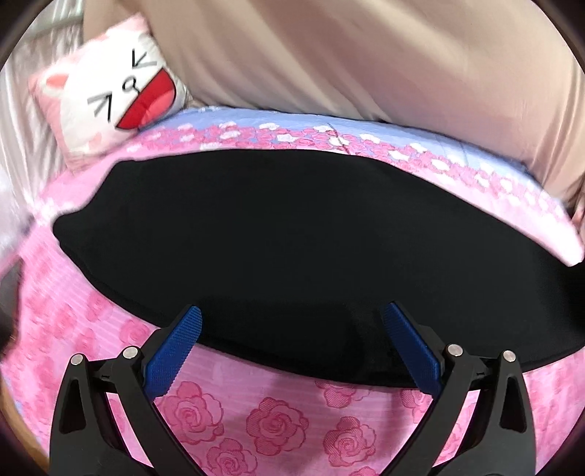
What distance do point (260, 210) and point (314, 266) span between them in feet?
0.224

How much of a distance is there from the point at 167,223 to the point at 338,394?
0.596 feet

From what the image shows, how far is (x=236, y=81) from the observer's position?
398mm

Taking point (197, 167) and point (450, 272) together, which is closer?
point (450, 272)

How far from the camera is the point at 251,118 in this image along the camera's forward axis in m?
0.427

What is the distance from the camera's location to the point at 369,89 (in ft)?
1.124

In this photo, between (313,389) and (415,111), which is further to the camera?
(415,111)

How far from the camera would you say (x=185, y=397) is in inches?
3.75

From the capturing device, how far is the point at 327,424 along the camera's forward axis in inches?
3.52

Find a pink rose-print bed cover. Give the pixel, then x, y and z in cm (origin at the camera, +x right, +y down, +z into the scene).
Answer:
[278,421], at (-0.7, 9.9, 9.1)

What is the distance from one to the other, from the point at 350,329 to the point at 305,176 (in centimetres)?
15.0

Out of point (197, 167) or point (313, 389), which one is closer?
point (313, 389)

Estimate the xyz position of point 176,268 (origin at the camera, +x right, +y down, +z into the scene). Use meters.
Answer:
(-0.083, 0.022, 0.147)

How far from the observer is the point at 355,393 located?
4.03 inches

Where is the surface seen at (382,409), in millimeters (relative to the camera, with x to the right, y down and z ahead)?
(53, 98, 93)

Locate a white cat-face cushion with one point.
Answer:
(117, 95)

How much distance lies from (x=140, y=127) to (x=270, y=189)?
1.477 feet

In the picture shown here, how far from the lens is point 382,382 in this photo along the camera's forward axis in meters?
0.102

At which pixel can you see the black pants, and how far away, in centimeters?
(278, 238), 16.9 centimeters

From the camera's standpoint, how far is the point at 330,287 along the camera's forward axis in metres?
0.143

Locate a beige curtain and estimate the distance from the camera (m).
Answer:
(366,55), 0.273 m
